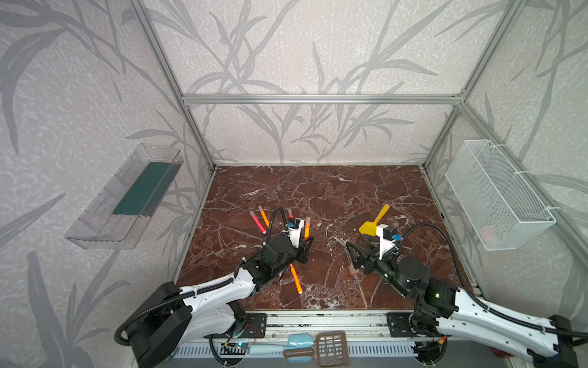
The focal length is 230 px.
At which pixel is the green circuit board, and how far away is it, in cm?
(239, 348), 72.1 cm
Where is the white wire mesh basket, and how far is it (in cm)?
(506, 210), 63.4 cm
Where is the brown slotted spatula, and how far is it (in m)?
(331, 349), 0.715 m
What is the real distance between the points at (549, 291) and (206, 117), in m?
1.373
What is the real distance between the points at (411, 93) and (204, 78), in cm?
87.3
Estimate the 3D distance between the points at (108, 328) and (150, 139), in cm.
59.9
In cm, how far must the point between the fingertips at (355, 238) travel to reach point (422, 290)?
23.0
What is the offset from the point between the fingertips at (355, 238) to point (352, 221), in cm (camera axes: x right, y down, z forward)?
5.0, -0.2, 30.6
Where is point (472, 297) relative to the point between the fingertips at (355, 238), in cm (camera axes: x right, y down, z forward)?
23.6, 9.4, -18.6
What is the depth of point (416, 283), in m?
0.540
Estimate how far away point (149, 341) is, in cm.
41.2
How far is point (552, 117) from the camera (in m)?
0.636
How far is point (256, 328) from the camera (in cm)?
74.1
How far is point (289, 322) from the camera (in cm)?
76.9
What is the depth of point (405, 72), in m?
0.910
